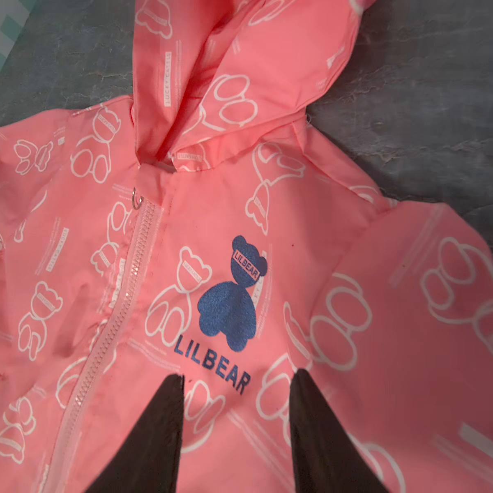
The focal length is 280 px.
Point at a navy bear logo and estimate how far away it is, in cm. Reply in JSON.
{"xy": [229, 299], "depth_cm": 19.5}
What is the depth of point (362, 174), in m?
0.178
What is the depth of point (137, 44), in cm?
23.3
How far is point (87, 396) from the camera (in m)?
0.217
